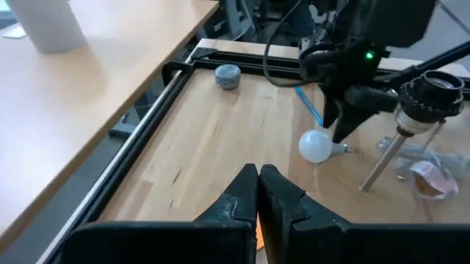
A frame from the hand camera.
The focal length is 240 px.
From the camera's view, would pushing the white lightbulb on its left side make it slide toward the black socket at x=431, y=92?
Yes.

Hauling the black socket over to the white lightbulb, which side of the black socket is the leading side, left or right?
Left.

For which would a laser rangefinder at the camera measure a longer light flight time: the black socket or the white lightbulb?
The white lightbulb.

